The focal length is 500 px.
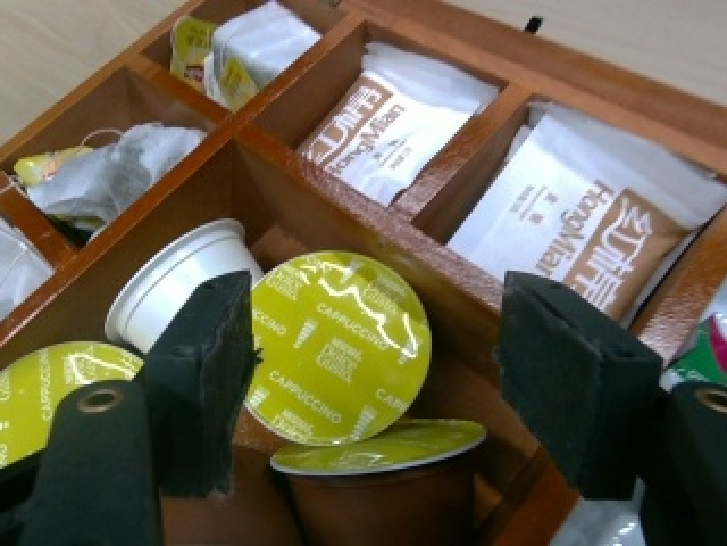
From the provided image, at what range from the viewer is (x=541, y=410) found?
7.8 cm

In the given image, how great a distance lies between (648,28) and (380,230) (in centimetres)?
17.6

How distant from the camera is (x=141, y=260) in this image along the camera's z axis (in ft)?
0.480

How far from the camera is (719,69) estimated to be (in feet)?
0.667

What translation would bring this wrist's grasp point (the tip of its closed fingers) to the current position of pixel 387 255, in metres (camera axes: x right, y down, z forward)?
(0.004, -0.011, 0.021)

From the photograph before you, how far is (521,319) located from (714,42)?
7.92 inches

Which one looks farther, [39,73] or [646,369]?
[39,73]

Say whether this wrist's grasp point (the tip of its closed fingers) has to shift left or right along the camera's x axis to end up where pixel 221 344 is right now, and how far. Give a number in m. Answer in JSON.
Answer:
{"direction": "left", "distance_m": 0.023}

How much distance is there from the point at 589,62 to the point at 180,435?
0.152 meters

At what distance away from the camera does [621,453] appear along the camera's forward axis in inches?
2.63

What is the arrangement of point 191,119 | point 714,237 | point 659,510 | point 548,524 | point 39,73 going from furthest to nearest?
point 39,73 → point 191,119 → point 714,237 → point 548,524 → point 659,510

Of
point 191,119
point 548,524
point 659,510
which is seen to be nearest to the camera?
point 659,510

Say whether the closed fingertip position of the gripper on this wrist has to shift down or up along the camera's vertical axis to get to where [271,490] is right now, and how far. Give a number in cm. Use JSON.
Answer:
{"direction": "down", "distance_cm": 4.5}

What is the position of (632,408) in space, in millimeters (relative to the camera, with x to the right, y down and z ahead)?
(34, 17, 65)

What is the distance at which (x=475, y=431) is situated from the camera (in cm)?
11.6

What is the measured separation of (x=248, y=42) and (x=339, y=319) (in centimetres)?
11.0

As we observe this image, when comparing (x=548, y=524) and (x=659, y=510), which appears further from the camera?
(x=548, y=524)

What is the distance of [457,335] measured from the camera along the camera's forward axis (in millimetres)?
141

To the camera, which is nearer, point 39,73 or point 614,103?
point 614,103

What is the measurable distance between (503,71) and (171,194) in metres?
0.104

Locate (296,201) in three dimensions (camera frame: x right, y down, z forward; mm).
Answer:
(-21, -22, 151)

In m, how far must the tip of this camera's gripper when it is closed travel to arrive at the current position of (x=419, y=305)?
0.024

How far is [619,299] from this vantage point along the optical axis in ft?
0.411

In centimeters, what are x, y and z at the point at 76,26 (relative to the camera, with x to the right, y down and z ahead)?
(-16.8, -14.4, 27.6)

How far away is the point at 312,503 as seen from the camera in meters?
0.106

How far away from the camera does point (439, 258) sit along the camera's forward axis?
0.400 ft
